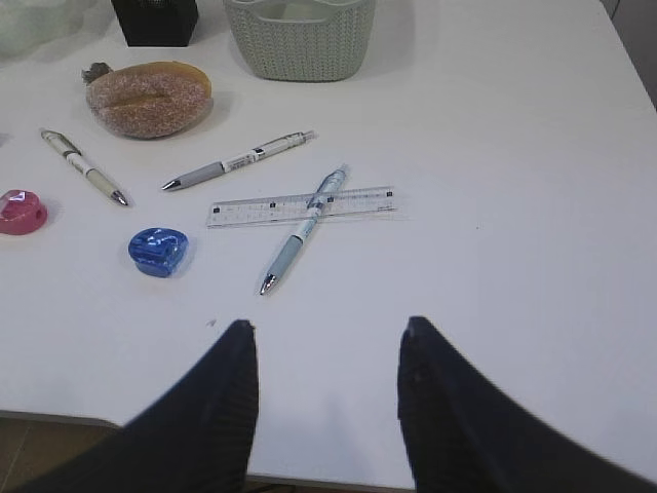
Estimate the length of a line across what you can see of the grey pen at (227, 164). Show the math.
Real span ~ 15.1 cm
Edges: (163, 189), (315, 132)
Span in the image = sqrt((315 - 163)**2 + (189 - 132)**2) = 162 px
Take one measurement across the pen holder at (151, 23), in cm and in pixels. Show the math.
Real span ~ 8.5 cm
Edges: (119, 23), (195, 23)
Span in the image = 195 - 119 = 76 px
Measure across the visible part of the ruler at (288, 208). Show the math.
Real span ~ 15.9 cm
Edges: (209, 216), (394, 199)
Span in the image = sqrt((394 - 209)**2 + (216 - 199)**2) = 186 px
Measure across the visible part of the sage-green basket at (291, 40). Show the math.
Real span ~ 13.4 cm
Edges: (236, 41), (368, 41)
Span in the image = 368 - 236 = 132 px
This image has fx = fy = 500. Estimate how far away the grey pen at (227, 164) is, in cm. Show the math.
Depth = focal length * real span / span in the image = 500 * 15.1 / 162 = 46.6 cm
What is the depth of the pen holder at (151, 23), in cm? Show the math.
Depth = focal length * real span / span in the image = 500 * 8.5 / 76 = 55.9 cm
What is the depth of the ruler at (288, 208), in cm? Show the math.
Depth = focal length * real span / span in the image = 500 * 15.9 / 186 = 42.7 cm
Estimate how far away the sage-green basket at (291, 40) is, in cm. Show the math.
Depth = focal length * real span / span in the image = 500 * 13.4 / 132 = 50.8 cm
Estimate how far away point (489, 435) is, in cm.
7.2
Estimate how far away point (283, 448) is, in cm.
31.3
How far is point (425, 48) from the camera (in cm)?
58.0
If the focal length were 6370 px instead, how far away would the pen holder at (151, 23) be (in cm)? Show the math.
Depth = focal length * real span / span in the image = 6370 * 8.5 / 76 = 712.4 cm
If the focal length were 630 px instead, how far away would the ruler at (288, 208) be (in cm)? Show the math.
Depth = focal length * real span / span in the image = 630 * 15.9 / 186 = 53.9 cm
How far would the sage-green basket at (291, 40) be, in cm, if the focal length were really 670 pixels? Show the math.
Depth = focal length * real span / span in the image = 670 * 13.4 / 132 = 68.0 cm
